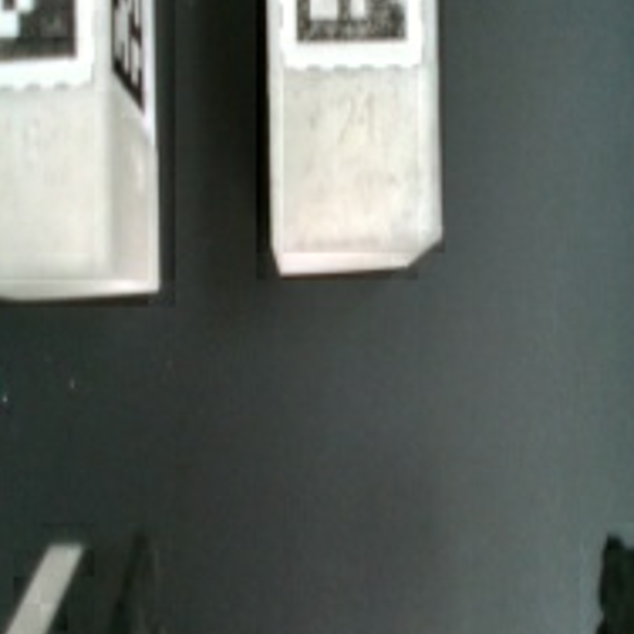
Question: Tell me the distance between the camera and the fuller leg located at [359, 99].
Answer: 9.3 cm.

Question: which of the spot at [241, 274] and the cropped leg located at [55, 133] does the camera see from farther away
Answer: The spot at [241, 274].

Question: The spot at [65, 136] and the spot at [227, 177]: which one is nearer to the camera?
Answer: The spot at [65, 136].

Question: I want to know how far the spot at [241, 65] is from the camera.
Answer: 12.2 cm.

